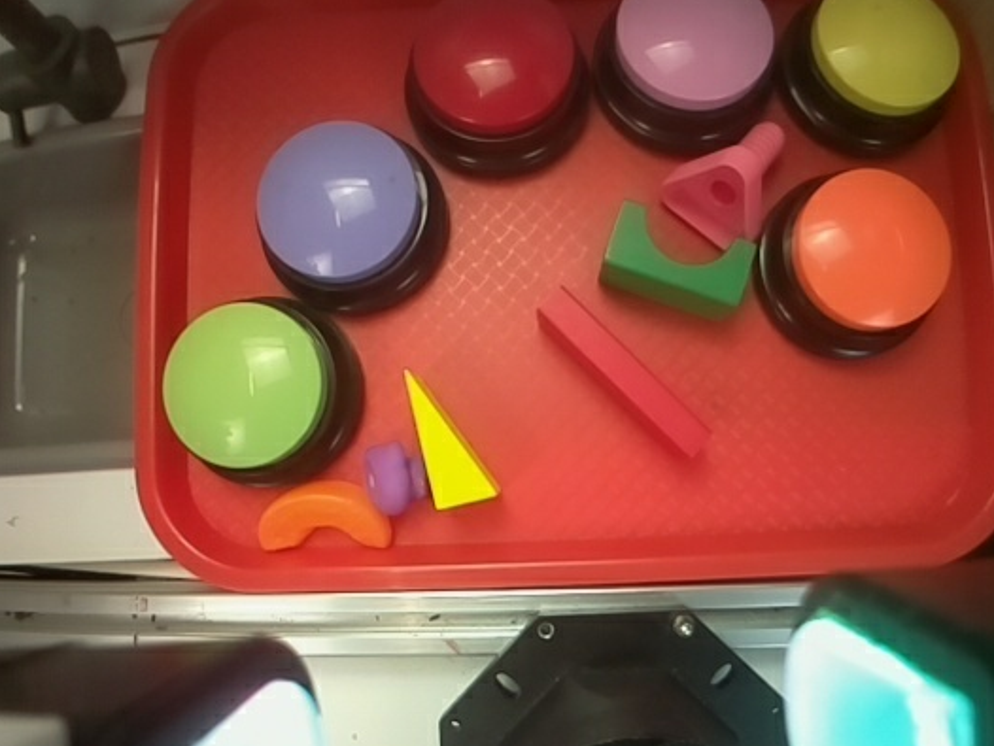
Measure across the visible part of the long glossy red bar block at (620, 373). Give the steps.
Real size ≈ 9.0 cm
Edges: (546, 302), (701, 451)
Apparent size = √((701 − 546)² + (451 − 302)²) = 215 px
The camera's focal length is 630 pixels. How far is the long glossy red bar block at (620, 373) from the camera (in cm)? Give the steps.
Distance from the camera = focal length × real size / apparent size = 630 × 9.0 / 215 = 26.4 cm
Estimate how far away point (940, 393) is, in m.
0.288
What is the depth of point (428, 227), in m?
0.271
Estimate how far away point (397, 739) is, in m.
0.282
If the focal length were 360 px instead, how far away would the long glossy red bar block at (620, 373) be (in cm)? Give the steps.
Distance from the camera = focal length × real size / apparent size = 360 × 9.0 / 215 = 15.1 cm
